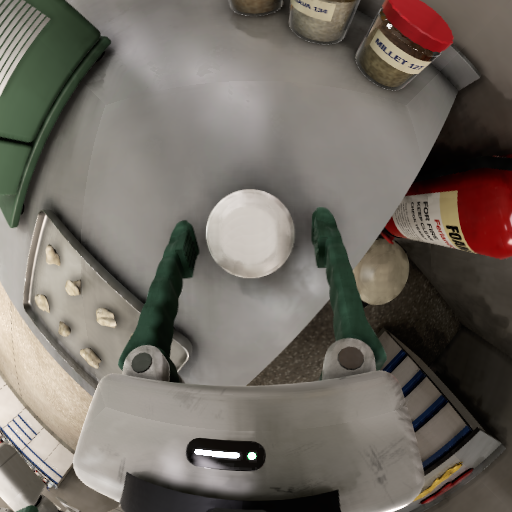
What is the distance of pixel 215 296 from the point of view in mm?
217

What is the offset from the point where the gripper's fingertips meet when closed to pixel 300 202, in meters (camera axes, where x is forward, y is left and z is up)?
(0.021, -0.043, 0.030)

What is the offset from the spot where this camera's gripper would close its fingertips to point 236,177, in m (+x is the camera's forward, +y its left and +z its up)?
(0.020, 0.015, 0.053)

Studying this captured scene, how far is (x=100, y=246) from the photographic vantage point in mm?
217

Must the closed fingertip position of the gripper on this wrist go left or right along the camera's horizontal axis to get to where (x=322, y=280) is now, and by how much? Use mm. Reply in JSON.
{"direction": "right", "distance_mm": 67}

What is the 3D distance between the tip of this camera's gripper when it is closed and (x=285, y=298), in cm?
7.7

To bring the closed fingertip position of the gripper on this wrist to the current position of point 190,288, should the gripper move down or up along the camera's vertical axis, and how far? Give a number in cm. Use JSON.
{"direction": "down", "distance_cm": 5.2}

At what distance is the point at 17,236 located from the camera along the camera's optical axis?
0.23 metres

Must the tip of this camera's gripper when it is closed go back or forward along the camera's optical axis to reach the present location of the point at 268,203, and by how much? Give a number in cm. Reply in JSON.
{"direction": "back", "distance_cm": 3.5}

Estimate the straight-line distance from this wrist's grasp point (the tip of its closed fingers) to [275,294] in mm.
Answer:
71

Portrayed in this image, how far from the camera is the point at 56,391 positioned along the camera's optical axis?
4.981 ft

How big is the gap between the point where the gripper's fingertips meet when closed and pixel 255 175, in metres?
0.06

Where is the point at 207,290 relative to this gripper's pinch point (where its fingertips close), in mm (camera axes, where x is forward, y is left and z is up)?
(41, 46, -53)

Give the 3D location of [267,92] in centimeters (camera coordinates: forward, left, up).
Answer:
(17.9, -1.1, 16.1)

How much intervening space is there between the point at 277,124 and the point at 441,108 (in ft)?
0.71

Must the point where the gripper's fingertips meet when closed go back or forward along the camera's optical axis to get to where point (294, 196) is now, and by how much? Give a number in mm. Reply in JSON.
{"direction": "forward", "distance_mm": 20}

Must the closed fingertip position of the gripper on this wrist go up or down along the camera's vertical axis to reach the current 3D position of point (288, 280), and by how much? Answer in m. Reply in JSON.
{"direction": "down", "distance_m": 0.042}

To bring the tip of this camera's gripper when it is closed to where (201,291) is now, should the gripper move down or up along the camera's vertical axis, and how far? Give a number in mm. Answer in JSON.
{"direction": "down", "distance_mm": 54}

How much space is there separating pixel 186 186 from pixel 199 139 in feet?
0.16

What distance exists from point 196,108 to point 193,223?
0.12 metres
